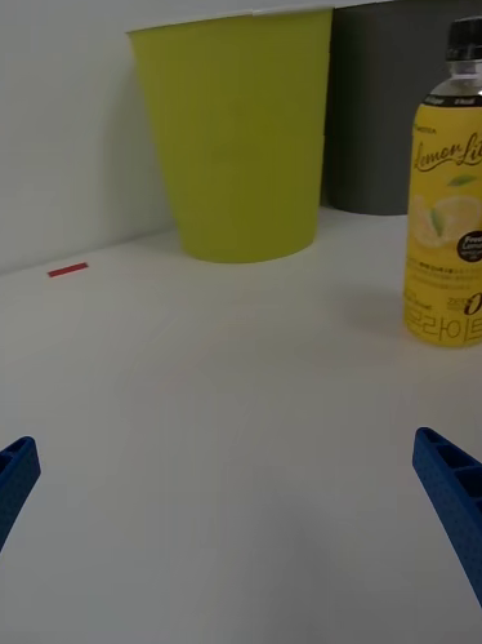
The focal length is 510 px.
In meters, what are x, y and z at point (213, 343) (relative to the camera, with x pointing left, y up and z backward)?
(0.022, -0.017, -0.397)

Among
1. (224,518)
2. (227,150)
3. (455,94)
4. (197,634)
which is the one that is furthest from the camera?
(227,150)

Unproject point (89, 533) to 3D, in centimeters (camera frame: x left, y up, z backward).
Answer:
(7.6, -10.5, -25.4)

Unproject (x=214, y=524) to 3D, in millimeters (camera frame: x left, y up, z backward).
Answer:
(13, -99, -252)

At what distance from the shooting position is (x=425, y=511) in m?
0.248

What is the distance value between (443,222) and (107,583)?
27.7 cm

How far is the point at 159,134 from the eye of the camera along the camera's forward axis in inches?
19.08

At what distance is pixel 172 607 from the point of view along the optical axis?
0.218 m

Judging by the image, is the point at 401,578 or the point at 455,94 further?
the point at 455,94

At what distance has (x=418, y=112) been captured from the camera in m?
0.313

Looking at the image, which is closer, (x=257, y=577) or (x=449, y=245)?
(x=257, y=577)

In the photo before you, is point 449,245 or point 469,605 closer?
point 469,605

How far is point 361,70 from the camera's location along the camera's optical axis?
0.526 metres

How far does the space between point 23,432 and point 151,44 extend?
1.077 feet

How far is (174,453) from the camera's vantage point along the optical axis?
0.297m

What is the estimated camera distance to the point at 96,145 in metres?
0.554

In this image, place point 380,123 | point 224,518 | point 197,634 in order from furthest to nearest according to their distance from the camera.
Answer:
point 380,123 > point 224,518 > point 197,634

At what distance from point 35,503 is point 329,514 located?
15.6 centimetres

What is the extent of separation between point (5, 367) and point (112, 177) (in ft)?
0.903

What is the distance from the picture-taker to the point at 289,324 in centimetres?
40.9

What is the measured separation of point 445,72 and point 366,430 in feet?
1.345

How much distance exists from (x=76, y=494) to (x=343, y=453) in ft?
0.485

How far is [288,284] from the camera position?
473 mm
